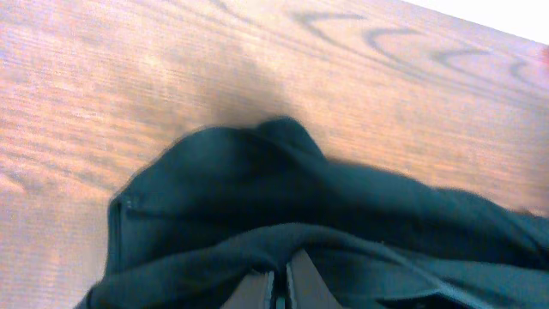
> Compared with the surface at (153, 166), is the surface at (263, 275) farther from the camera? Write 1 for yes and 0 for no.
0
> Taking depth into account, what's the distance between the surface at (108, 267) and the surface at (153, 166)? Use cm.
7.8 centimeters.
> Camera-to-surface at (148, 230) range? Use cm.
19.8 centimeters.
